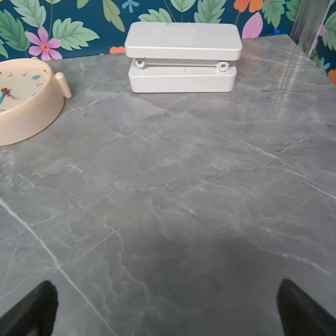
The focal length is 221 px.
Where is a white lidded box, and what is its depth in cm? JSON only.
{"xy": [183, 59], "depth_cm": 26.2}
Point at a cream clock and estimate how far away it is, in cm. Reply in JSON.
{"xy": [5, 107], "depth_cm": 25.4}
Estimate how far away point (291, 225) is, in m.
0.179
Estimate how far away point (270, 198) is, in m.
0.195
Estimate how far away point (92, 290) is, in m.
0.160
